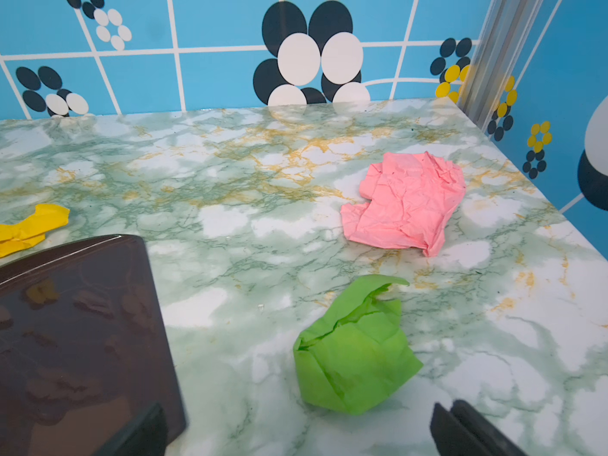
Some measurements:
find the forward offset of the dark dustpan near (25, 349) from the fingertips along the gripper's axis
7.6 centimeters

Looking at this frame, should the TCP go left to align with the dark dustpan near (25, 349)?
yes

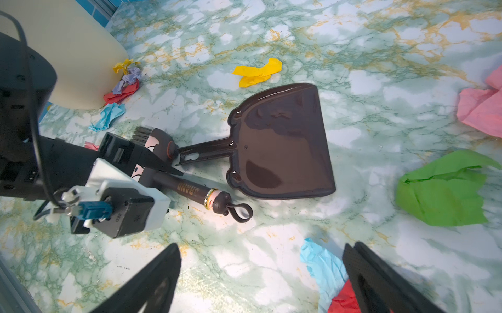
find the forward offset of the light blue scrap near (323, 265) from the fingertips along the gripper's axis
5.3 centimeters

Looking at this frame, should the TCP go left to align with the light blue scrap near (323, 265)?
no

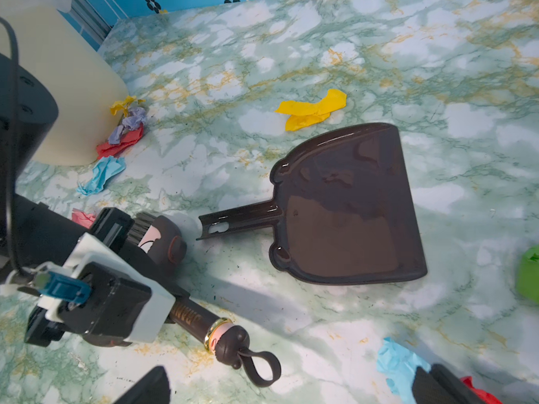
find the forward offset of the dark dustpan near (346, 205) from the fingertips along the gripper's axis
19.8 centimeters

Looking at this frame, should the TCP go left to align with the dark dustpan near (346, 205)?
no

